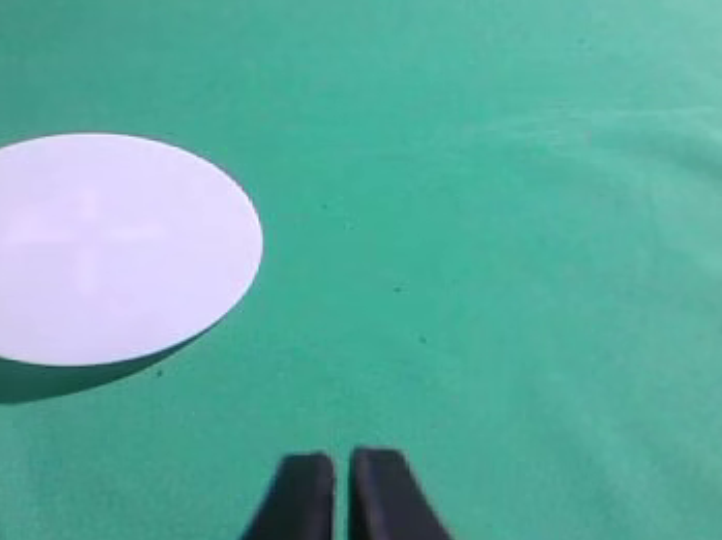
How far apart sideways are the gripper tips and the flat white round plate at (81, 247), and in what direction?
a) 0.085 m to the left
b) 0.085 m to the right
a
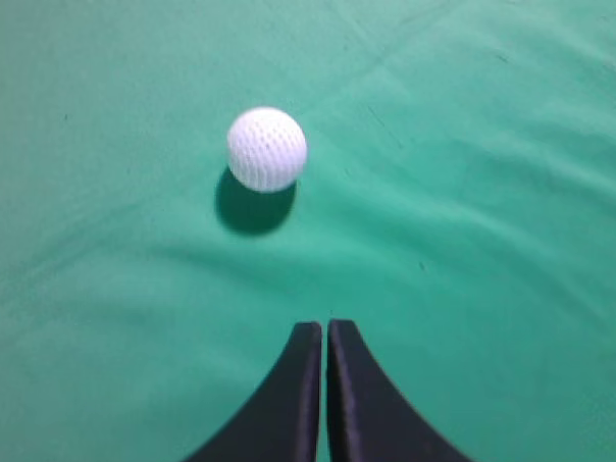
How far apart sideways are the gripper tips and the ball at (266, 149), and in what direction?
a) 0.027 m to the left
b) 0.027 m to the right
a
